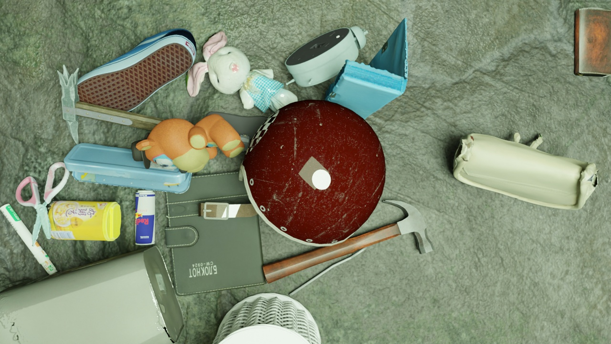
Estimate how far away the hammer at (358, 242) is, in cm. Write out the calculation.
Edges: (262, 268), (427, 236)
Actual size across the line of sight ≈ 30.0 cm
Size in pixels = sqrt((427 - 262)^2 + (268 - 236)^2) = 168 px
Focal length ≈ 440 px
Distance = focal length * actual size / size in pixels = 440 * 30.0 / 168 = 78.6 cm
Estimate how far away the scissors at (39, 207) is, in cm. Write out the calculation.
Edges: (56, 162), (33, 243)
Actual size across the line of sight ≈ 14.0 cm
Size in pixels = sqrt((56 - 33)^2 + (243 - 162)^2) = 84 px
Distance = focal length * actual size / size in pixels = 440 * 14.0 / 84 = 73.3 cm
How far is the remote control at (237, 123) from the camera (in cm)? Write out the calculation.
Edges: (207, 115), (265, 120)
Actual size across the line of sight ≈ 10.7 cm
Size in pixels = sqrt((265 - 207)^2 + (120 - 115)^2) = 58 px
Distance = focal length * actual size / size in pixels = 440 * 10.7 / 58 = 81.2 cm
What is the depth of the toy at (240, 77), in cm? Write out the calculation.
Edges: (208, 38), (292, 102)
Actual size across the line of sight ≈ 18.1 cm
Size in pixels = sqrt((292 - 208)^2 + (102 - 38)^2) = 106 px
Distance = focal length * actual size / size in pixels = 440 * 18.1 / 106 = 75.1 cm
